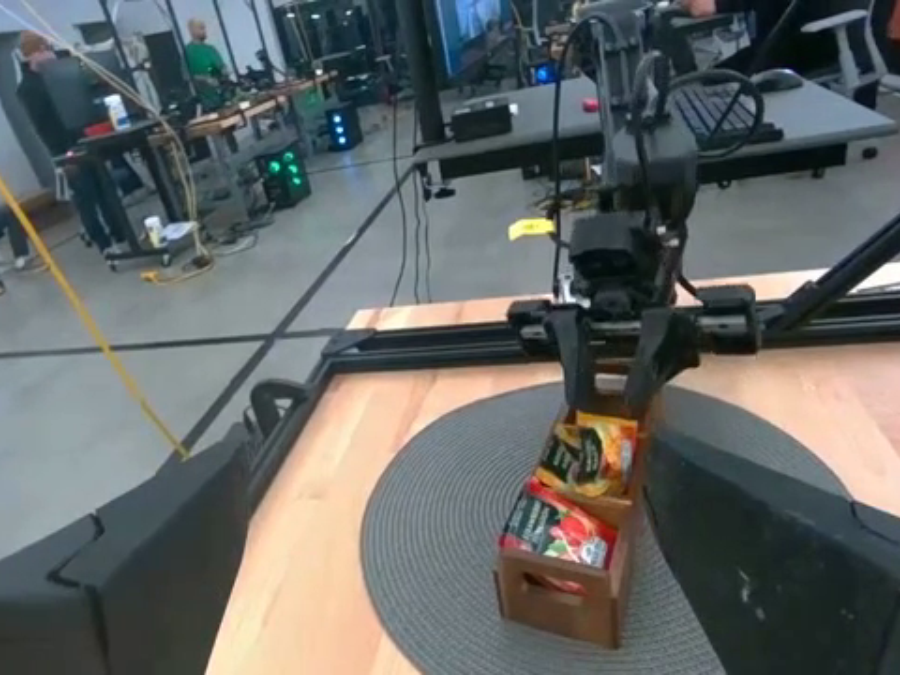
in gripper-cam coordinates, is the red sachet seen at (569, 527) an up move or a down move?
down

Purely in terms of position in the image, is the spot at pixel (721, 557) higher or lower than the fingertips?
lower

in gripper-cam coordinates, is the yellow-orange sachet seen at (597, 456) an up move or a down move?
down

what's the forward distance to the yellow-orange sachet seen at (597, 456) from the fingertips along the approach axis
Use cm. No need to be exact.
32 centimeters

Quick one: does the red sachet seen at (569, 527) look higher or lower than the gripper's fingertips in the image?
lower

